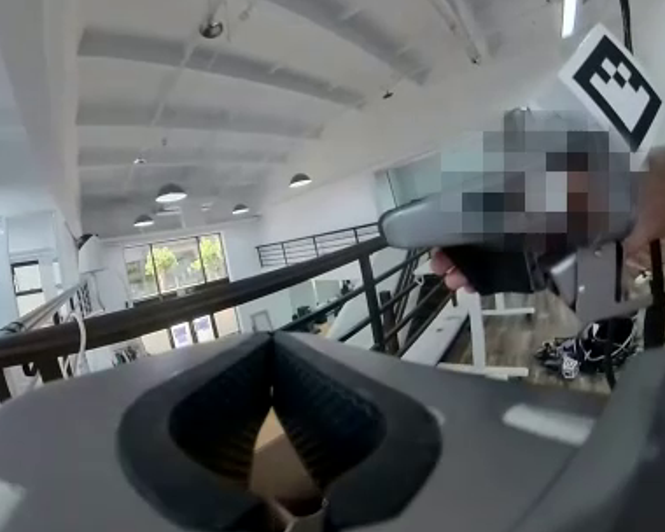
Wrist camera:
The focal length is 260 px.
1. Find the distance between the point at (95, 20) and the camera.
114.2 cm or so.
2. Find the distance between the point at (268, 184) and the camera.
623.0 cm or so.
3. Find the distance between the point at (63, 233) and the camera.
300.8 cm or so.
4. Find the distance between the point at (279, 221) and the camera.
640.7 cm or so.
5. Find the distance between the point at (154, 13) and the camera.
142.6 cm or so.
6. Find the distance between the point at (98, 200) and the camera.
436.1 cm or so.
